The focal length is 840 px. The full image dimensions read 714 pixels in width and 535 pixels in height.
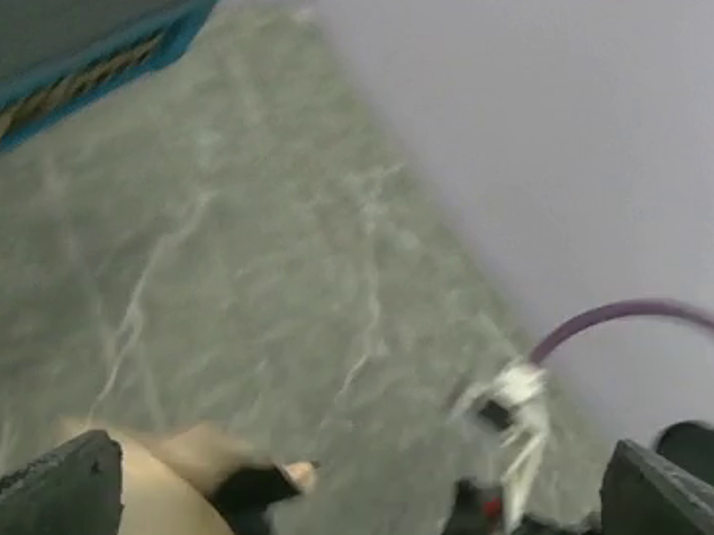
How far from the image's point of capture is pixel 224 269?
692 millimetres

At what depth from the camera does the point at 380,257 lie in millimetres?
799

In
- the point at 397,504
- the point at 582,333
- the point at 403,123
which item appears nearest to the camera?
the point at 397,504

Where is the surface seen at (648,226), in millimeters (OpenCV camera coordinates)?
(271, -37, 774)

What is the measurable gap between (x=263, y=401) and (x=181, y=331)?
8.1 cm

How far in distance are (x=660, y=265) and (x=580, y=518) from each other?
0.25 metres

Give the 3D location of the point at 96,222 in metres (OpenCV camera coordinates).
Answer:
(-0.197, -0.033, 0.653)

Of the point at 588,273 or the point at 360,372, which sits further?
the point at 588,273

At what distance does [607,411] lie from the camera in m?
0.85

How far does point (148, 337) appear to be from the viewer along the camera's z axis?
618mm

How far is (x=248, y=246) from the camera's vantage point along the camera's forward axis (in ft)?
2.36

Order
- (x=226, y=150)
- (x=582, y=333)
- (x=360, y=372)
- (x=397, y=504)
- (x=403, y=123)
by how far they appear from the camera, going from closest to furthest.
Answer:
(x=397, y=504), (x=360, y=372), (x=226, y=150), (x=582, y=333), (x=403, y=123)

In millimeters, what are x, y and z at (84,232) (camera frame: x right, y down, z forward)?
(-202, -25, 642)

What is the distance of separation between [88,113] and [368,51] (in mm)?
338

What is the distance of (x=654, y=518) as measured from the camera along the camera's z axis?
0.362ft

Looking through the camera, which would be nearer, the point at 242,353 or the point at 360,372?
the point at 242,353

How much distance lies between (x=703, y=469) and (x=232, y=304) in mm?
422

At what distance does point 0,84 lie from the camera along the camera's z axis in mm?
281

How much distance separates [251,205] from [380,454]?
0.803ft

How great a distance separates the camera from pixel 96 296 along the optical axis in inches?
24.27

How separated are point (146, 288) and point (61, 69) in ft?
1.14

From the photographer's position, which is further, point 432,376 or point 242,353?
point 432,376

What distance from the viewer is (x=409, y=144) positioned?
926mm
